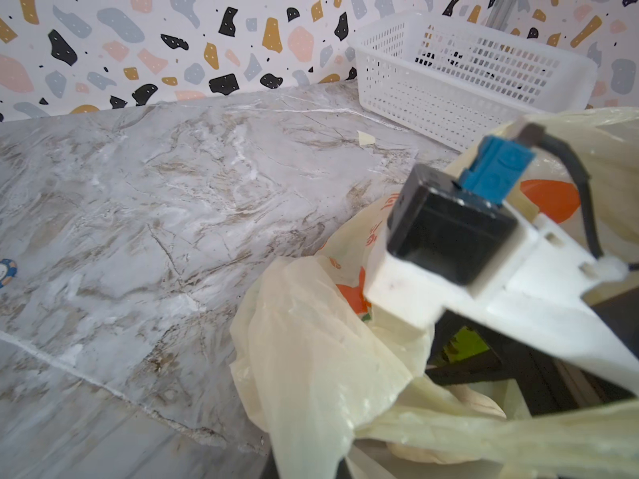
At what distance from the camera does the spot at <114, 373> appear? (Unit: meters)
Around 0.228 meters.
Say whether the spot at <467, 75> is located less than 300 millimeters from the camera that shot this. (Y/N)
N.
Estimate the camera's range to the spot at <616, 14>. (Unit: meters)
Around 0.539 meters.
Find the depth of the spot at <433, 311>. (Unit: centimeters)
Around 8.8 centimeters.
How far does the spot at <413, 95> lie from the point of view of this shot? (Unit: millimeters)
Around 448 millimeters.
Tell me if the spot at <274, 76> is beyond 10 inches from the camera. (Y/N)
Y.
